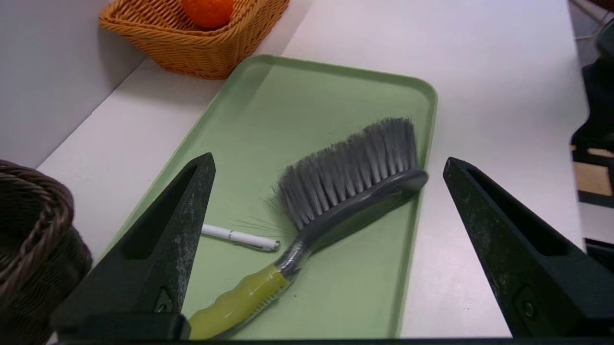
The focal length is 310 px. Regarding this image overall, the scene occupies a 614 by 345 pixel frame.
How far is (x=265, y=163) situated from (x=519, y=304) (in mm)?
284

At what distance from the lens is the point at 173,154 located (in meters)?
0.34

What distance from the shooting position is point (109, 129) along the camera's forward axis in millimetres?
397

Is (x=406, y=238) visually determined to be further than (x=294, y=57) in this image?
No

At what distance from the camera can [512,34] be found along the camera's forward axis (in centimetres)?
43.7

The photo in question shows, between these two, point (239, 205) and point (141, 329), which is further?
point (239, 205)

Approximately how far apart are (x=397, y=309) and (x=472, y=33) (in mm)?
409

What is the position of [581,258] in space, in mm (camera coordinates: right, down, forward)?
(66, 20, 74)

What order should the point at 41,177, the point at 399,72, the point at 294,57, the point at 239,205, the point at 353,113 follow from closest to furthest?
1. the point at 41,177
2. the point at 239,205
3. the point at 353,113
4. the point at 399,72
5. the point at 294,57

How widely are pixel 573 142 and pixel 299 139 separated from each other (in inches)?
11.67

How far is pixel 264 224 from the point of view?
0.30 m

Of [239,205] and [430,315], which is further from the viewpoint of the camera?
[239,205]

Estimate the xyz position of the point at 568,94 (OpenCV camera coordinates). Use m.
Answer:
(0.313, -0.096, 0.365)

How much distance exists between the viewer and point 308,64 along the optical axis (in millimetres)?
423

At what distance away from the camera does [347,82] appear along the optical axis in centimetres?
40.8

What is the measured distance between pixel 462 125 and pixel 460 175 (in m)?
0.28

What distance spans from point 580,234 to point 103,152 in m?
0.51

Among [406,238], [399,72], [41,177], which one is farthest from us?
[399,72]

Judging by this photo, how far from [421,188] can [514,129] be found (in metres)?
0.15

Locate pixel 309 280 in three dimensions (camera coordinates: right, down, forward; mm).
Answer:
(2, 92, 267)

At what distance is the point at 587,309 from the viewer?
0.06 metres

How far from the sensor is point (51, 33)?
0.35m

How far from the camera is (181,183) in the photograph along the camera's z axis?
10.0 centimetres
